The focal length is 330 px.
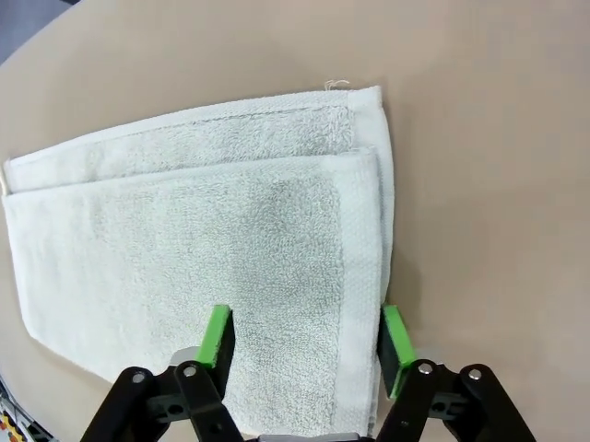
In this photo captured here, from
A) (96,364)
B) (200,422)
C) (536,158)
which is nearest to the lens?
(200,422)

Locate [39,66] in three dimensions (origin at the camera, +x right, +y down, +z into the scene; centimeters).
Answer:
(-21.0, -13.0, 19.1)

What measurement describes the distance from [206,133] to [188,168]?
21mm

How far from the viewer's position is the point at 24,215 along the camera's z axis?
23.5 centimetres

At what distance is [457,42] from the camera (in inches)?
4.28

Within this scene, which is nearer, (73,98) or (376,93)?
(376,93)

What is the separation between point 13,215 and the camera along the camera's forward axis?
24.6 centimetres

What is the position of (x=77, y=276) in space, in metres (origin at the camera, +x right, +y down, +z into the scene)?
(-0.170, 0.040, 0.220)

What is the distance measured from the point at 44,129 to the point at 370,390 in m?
0.286

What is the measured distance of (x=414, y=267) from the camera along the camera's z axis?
13.8cm

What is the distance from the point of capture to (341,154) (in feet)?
0.446

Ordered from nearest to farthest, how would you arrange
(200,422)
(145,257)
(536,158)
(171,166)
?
(200,422) → (536,158) → (171,166) → (145,257)

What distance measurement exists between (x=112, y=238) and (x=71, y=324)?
12.2 centimetres

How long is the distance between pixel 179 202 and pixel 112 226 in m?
0.062

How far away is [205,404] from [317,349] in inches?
3.39

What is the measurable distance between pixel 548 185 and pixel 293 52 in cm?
12.2

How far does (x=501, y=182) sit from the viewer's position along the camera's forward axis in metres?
0.117

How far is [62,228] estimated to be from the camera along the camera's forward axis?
0.698 ft

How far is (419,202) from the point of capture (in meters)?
0.131

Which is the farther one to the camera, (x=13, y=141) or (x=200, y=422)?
(x=13, y=141)

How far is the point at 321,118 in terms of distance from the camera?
0.134m

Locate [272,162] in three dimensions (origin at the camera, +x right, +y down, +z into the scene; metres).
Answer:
(-0.010, -0.028, 0.147)
